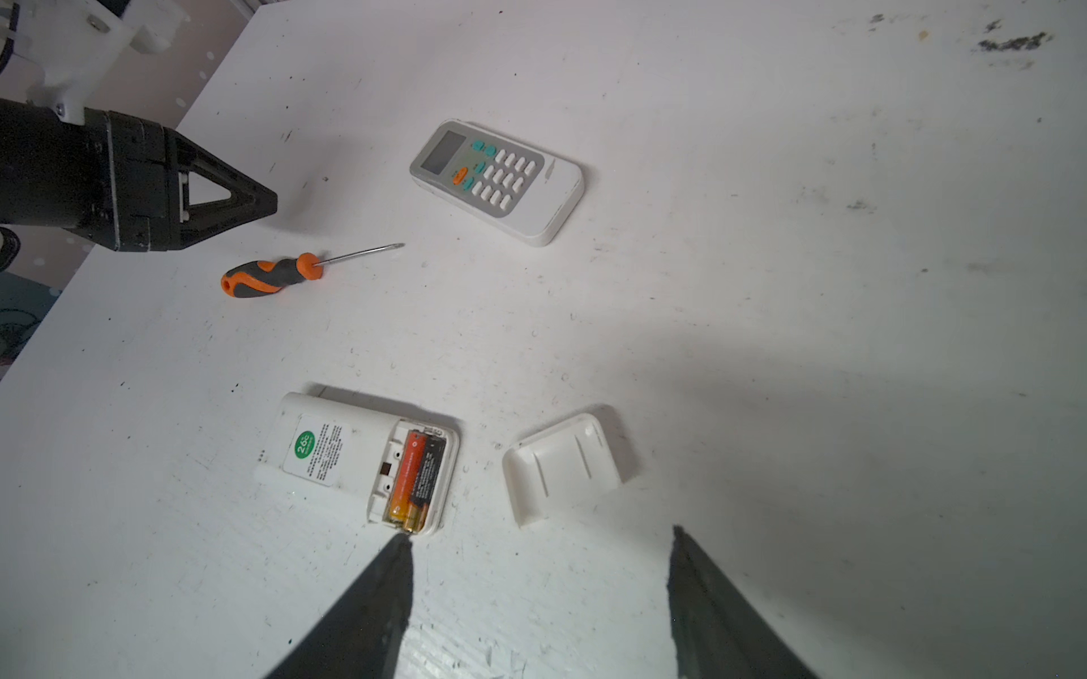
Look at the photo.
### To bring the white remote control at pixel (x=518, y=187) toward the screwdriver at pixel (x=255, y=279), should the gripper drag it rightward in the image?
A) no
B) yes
A

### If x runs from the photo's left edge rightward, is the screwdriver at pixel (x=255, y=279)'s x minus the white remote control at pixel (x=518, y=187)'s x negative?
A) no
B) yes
B

